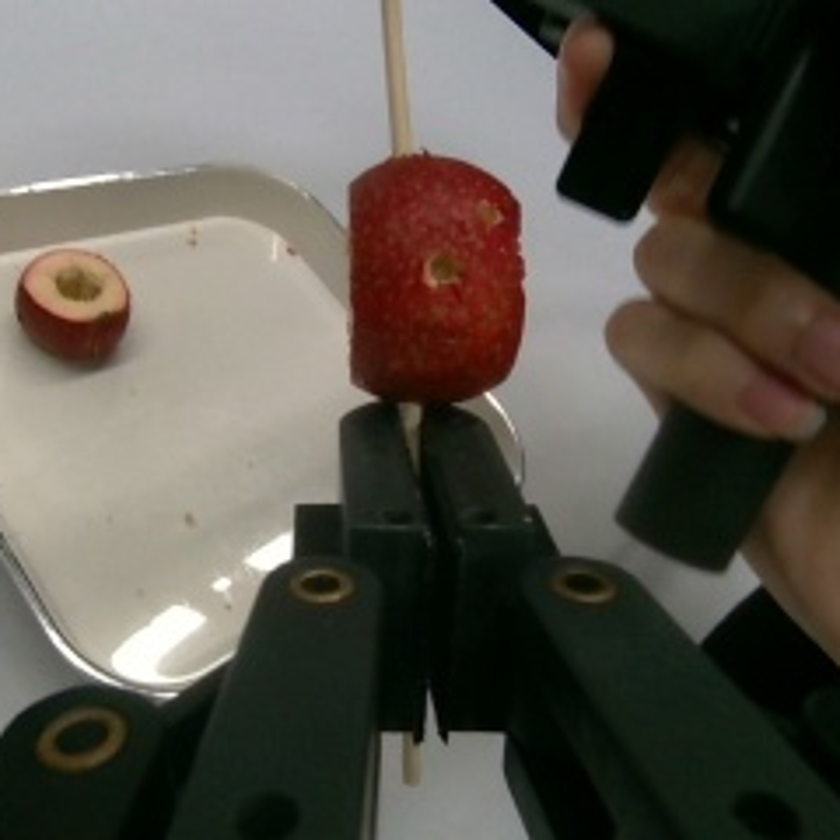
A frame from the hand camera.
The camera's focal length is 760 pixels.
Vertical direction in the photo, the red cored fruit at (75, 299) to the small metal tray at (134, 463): down.
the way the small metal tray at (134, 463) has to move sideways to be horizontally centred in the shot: right.
